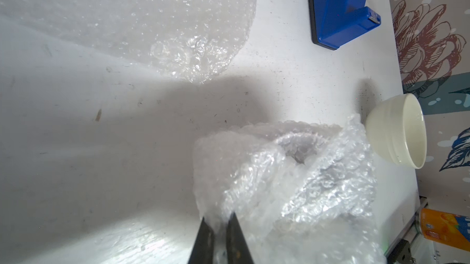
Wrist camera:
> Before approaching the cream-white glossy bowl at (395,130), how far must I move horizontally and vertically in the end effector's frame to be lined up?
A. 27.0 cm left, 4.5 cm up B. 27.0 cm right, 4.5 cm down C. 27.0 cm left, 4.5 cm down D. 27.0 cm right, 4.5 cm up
B
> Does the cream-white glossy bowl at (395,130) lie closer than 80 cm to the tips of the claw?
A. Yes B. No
A
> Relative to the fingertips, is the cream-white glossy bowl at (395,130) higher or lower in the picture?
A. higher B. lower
A
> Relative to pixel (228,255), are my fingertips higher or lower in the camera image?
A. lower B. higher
B
